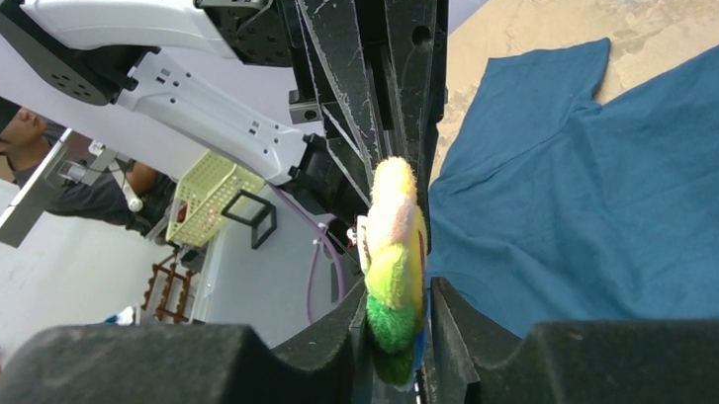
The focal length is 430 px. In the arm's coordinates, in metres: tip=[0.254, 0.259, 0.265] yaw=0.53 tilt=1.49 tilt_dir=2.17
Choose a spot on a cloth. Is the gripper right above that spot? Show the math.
Cloth: pixel (629, 208)
Going straight down, the gripper lands: below the picture
Offset right in the picture ≈ 0.038 m
Offset up in the picture ≈ 0.146 m
Picture right, in the arm's axes = (cos(yaw), sin(yaw)) = (cos(0.53), sin(0.53)) = (0.863, 0.506)
Picture up, in the arm's axes = (-sin(yaw), cos(yaw)) = (-0.506, 0.863)
Move = offset right × picture right + offset up × picture up = 0.038 × (0.863, 0.506) + 0.146 × (-0.506, 0.863) = (-0.041, 0.145) m
Goal = tip + move = (0.254, 0.259) + (-0.041, 0.145) = (0.213, 0.404) m
Length of the move = √((-0.041)² + 0.145²) = 0.151 m
Lined up (within 0.02 m)? 0.151 ≥ 0.02, so no
